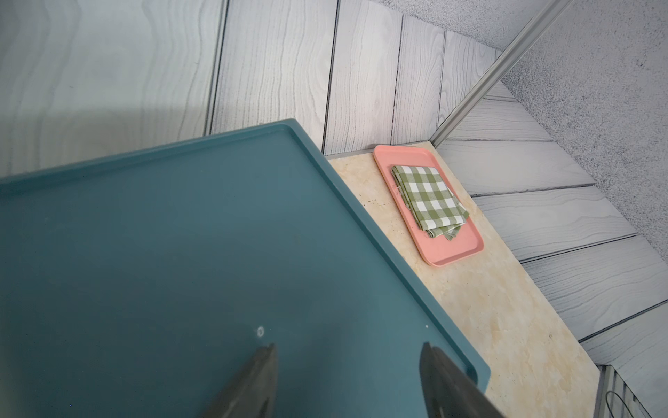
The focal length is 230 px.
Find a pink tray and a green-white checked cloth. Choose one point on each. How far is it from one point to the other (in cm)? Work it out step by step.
Pink tray: at (439, 251), depth ~ 50.9 cm
Green-white checked cloth: at (439, 212), depth ~ 55.1 cm
Difference in the image plane ~ 8.3 cm
Depth difference = 55.1 - 50.9 = 4.2 cm
Distance = sqrt(difference in the image plane**2 + depth difference**2) = sqrt(8.3**2 + 4.2**2) = 9.3 cm
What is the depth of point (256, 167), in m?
0.155
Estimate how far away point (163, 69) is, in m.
0.242
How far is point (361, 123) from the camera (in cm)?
50.5
